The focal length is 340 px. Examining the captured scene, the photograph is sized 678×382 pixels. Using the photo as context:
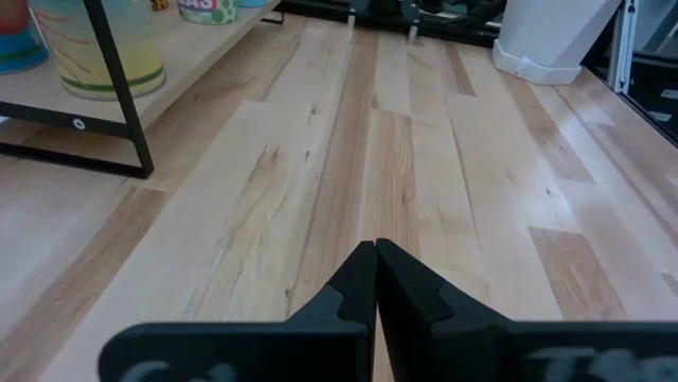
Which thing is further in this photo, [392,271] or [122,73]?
[122,73]

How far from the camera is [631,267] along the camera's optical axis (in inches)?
9.68

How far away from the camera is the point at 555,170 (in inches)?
13.01

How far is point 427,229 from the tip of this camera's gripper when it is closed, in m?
0.149

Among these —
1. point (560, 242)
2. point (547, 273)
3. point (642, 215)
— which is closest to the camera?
point (547, 273)

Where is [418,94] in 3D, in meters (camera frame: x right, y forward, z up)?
(0.093, 0.415, 0.120)

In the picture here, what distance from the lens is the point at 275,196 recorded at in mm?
253

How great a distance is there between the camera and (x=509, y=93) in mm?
454

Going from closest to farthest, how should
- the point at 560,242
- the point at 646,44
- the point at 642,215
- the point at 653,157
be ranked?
the point at 560,242
the point at 642,215
the point at 653,157
the point at 646,44

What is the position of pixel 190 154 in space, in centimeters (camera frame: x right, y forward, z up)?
(-12.3, 27.7, 3.2)

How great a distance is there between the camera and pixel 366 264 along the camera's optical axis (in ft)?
0.277

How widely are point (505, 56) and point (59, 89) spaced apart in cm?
53.0

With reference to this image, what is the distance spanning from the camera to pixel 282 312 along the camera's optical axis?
0.188 meters

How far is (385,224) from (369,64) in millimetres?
296

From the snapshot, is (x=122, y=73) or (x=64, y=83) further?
(x=64, y=83)

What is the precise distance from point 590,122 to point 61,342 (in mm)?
537

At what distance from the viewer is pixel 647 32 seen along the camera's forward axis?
10.605ft

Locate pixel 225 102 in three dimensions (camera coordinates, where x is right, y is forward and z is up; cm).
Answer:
(-11.8, 34.4, 9.2)

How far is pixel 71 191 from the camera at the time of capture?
0.760 ft

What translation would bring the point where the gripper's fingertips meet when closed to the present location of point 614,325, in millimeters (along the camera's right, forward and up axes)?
(18, -74, 6)

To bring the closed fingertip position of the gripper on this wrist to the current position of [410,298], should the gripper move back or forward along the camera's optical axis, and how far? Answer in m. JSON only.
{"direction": "back", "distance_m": 0.042}

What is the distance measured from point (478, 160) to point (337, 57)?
25.0 cm

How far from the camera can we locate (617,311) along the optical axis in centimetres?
21.6

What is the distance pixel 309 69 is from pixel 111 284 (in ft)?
1.083

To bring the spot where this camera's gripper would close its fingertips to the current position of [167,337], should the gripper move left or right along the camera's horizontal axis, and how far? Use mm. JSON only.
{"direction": "left", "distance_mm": 28}

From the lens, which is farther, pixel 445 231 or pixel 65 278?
pixel 445 231

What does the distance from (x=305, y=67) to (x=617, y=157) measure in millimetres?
370
